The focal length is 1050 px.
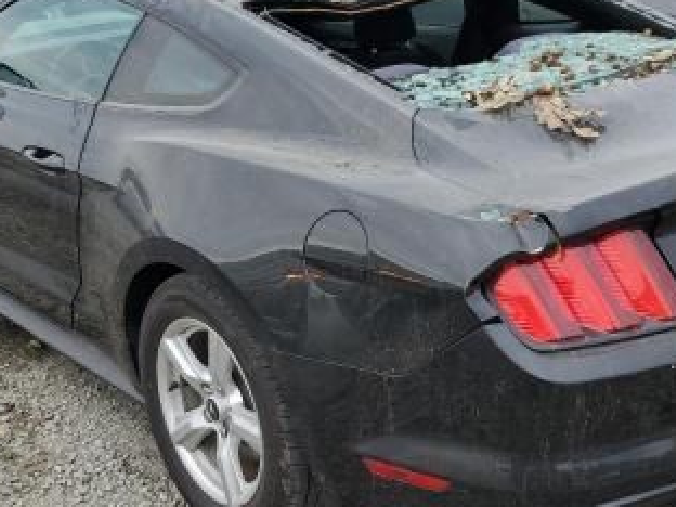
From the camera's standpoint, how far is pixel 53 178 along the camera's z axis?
10.4ft

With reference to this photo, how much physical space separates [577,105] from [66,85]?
5.38 feet

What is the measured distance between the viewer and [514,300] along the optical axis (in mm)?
2041

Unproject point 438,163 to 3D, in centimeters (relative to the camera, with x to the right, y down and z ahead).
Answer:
(22, -19, 227)

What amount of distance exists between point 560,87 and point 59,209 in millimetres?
1510

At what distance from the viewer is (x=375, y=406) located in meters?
2.24

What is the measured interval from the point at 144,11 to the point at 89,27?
1.03ft

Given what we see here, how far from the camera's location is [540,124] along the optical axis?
241 centimetres

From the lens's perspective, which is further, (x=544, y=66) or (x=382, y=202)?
(x=544, y=66)

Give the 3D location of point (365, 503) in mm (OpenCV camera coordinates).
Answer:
(61, 556, 2354)

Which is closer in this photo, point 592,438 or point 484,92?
point 592,438

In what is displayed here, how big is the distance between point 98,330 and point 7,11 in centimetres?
135

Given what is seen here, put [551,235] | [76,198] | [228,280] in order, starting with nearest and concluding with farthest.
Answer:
[551,235] → [228,280] → [76,198]

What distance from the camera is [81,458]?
3.28 meters

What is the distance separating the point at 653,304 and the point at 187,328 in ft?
3.94

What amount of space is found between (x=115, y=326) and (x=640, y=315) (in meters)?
1.54

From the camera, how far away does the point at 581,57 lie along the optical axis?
2.94 m

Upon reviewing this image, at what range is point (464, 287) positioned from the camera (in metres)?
2.04

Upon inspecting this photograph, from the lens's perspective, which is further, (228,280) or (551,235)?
(228,280)

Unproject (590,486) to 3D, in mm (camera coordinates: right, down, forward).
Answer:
(500, 460, 2085)

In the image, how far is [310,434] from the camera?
238 cm

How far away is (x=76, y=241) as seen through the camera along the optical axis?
10.2 feet

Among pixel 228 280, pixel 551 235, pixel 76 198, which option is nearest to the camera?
pixel 551 235
